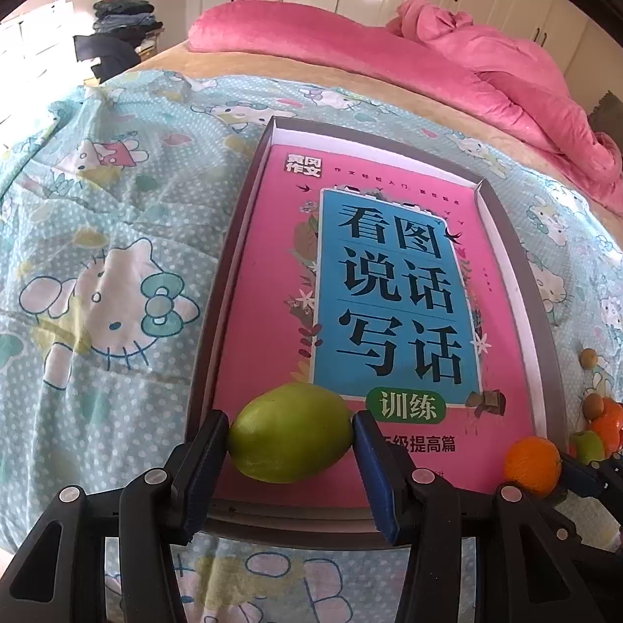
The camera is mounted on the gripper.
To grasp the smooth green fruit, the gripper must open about 5 cm.
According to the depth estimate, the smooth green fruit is 10 cm from the camera.
